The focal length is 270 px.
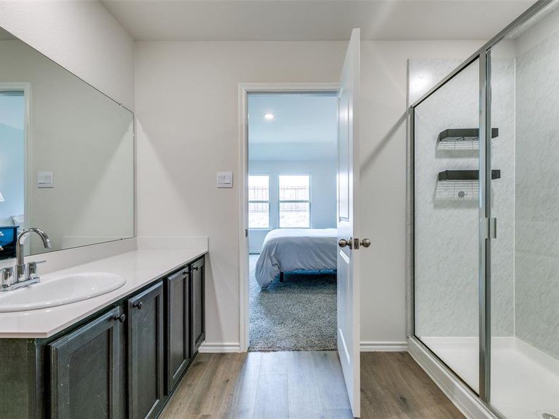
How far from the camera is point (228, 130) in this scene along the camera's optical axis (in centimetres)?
215

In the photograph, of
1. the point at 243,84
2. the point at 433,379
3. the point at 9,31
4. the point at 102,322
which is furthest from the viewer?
the point at 243,84

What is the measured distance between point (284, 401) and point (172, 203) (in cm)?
159

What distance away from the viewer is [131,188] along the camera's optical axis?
2.12 m

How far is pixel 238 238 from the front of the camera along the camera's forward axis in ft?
7.07

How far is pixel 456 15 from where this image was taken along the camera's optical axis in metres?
1.85

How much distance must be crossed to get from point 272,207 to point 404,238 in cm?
472

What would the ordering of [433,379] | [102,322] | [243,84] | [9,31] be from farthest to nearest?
[243,84] > [433,379] > [9,31] > [102,322]

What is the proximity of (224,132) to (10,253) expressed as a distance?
1453mm

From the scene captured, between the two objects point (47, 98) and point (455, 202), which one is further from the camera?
point (455, 202)

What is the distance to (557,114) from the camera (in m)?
1.71

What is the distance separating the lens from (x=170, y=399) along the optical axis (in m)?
1.61

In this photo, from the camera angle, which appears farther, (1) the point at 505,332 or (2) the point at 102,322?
(1) the point at 505,332

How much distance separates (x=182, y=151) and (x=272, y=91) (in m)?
0.86

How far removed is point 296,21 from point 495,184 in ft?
5.60

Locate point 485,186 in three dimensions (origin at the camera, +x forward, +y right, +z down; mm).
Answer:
(1501, 1163, -132)

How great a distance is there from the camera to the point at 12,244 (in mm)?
1187

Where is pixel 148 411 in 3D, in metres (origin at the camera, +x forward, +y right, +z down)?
(1.28, -0.61, 0.95)

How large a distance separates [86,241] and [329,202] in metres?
5.58

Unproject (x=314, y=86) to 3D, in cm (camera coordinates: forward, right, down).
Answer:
(211, 27, -97)

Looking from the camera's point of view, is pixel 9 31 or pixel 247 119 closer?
pixel 9 31

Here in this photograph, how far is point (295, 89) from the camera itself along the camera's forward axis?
2117mm

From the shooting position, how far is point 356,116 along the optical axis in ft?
4.65
